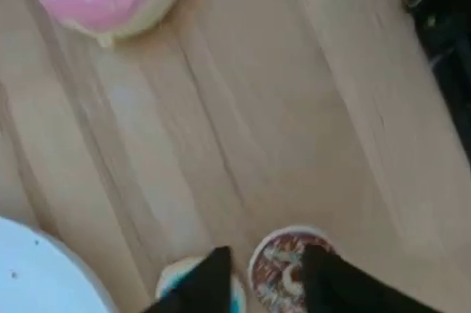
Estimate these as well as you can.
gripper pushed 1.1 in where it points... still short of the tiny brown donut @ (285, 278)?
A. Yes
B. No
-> A.
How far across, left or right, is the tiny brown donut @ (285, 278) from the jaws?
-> 1.6 cm to the right
